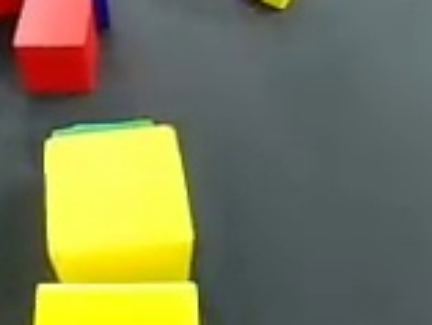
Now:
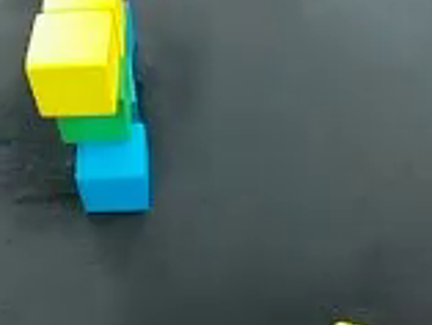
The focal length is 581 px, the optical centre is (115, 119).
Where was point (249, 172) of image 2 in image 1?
out of view
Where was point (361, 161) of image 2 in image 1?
out of view
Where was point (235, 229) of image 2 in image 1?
out of view
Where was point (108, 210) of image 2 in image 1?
out of view
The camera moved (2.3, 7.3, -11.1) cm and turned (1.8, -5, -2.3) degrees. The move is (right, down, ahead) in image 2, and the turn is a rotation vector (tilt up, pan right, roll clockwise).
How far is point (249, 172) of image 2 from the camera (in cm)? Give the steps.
Match in image 1: out of view, so can't triangulate
Depth by eye ≈ 27.5 cm
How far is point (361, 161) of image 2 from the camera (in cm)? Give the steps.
Match in image 1: out of view, so can't triangulate
Depth by eye ≈ 27.1 cm
